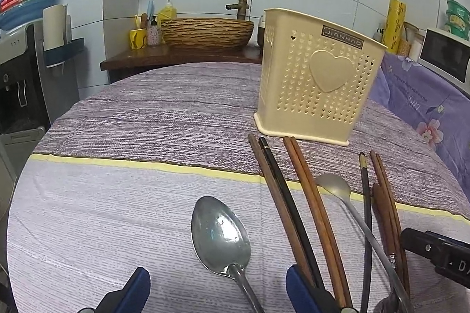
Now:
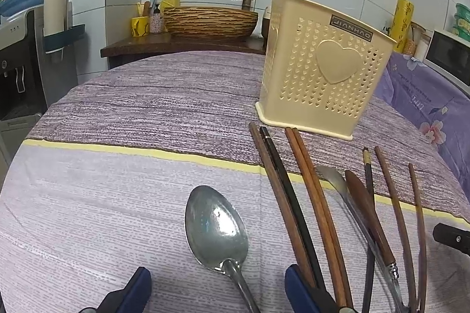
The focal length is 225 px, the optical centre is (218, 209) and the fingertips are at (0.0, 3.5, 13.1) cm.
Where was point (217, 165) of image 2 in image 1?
[220, 176]
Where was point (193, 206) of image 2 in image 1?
[198, 215]
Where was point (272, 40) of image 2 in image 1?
[267, 53]
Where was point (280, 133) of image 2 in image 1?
[278, 143]
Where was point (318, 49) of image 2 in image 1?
[311, 60]
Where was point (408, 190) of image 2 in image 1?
[405, 190]
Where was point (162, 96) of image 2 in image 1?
[164, 110]
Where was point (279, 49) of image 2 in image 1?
[274, 61]
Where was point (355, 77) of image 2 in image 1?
[348, 84]
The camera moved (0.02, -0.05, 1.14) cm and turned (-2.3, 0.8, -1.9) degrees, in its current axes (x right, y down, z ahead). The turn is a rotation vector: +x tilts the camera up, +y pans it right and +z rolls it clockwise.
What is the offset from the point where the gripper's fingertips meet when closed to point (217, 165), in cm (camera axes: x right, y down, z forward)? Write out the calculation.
Match in image 1: (220, 176)
Lens distortion: small
Corrected for the turn = (220, 176) rotated by (2.3, -0.8, 1.9) degrees = (218, 167)
Disparity in y = 167 - 165 = 2 px, too small to triangulate
Depth ≈ 19.1 cm
Right of the camera = (x - centre x) · depth / focal length = (217 - 218) · 19.1 / 225 = -0.1 cm
Down from the camera = (y - centre y) · depth / focal length = (165 - 209) · 19.1 / 225 = -3.7 cm
From the fingertips = (right, down, depth) - fingertips = (-0.1, -3.7, 19.1) - (0.0, 3.5, 13.1) = (-0.1, -7.2, 6.0) cm
Between the fingers? no
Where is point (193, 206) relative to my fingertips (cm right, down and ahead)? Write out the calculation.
Match in image 1: (198, 215)
Lens distortion: small
Corrected for the turn = (198, 215) rotated by (2.3, -0.8, 1.9) degrees = (195, 205)
Disparity in x = 195 - 193 = 2 px, too small to triangulate
Depth ≈ 13.7 cm
Right of the camera = (x - centre x) · depth / focal length = (193 - 218) · 13.7 / 225 = -1.5 cm
Down from the camera = (y - centre y) · depth / focal length = (206 - 209) · 13.7 / 225 = -0.2 cm
From the fingertips = (right, down, depth) - fingertips = (-1.5, -0.2, 13.7) - (0.0, 3.5, 13.1) = (-1.5, -3.7, 0.6) cm
Between the fingers? no
